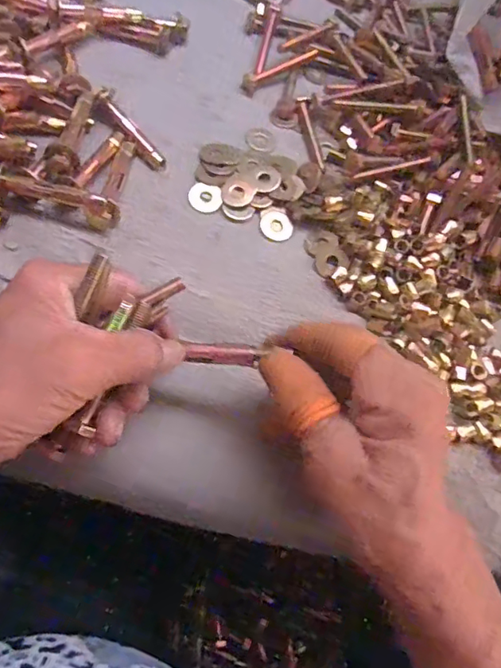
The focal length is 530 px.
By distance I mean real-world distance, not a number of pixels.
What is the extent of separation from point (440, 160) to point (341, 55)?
0.394 ft

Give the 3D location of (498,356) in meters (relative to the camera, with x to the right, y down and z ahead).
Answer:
(0.147, 0.013, 0.322)

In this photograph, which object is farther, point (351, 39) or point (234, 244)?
point (351, 39)

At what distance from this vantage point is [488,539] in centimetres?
28.2

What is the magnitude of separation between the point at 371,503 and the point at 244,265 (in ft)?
0.518

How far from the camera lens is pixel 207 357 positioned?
25.1 cm

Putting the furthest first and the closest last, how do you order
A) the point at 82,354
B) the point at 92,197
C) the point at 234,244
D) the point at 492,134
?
the point at 492,134, the point at 234,244, the point at 92,197, the point at 82,354

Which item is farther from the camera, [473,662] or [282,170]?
[282,170]

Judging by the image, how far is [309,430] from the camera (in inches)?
8.80

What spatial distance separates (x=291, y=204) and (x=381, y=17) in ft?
0.690

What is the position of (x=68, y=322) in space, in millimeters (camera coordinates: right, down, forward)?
(-74, -5, 211)

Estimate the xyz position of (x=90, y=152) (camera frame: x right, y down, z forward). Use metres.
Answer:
(-0.098, -0.111, 0.315)

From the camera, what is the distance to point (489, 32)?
400 mm

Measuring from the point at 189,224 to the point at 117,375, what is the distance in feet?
0.445

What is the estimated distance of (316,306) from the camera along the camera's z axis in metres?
0.319

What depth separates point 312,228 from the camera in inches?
13.45

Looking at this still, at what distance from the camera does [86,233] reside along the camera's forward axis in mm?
300

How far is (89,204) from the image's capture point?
0.295 meters

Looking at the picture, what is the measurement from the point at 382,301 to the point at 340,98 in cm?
15.8

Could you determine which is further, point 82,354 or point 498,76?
point 498,76

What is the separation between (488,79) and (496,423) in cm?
26.0

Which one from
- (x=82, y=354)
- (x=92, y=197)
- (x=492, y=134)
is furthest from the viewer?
(x=492, y=134)

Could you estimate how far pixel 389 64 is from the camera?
0.382m
